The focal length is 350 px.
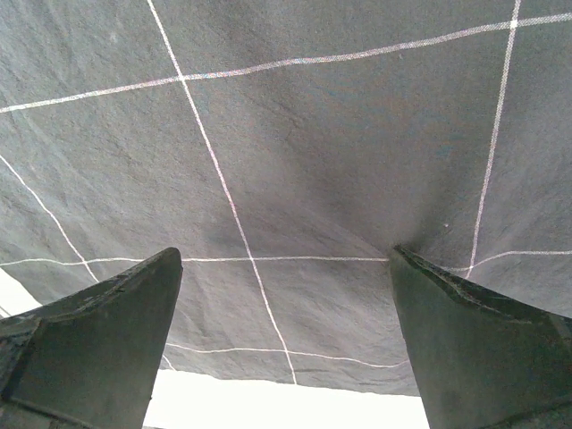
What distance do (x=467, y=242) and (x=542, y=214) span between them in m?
0.027

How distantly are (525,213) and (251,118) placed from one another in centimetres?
10.3

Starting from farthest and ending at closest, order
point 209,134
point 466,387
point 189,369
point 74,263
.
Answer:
point 189,369 → point 74,263 → point 209,134 → point 466,387

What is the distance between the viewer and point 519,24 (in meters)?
0.088

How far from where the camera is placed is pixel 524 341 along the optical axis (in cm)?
6.6

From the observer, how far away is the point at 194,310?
0.691 ft

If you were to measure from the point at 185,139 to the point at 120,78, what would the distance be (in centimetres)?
2.9

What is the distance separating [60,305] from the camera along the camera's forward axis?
8.7 cm

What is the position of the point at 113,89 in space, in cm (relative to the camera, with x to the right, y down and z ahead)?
(-6.2, -4.4, 12.2)

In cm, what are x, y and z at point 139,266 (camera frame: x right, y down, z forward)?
(-5.1, 1.8, 11.9)

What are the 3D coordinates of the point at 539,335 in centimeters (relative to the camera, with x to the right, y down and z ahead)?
(4.5, 2.2, 6.2)

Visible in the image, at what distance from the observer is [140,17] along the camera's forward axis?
10.4 centimetres

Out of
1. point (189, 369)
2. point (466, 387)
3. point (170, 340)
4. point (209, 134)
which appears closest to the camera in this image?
point (466, 387)

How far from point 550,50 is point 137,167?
144 mm

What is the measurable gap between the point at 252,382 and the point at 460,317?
21.7 cm

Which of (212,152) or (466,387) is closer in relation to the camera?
(466,387)

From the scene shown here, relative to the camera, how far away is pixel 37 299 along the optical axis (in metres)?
0.242

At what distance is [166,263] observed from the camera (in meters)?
0.130

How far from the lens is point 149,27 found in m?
0.106

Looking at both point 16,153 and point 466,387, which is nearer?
point 466,387

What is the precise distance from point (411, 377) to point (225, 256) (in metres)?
0.143

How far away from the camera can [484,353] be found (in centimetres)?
7.8

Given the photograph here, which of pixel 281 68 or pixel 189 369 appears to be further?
pixel 189 369
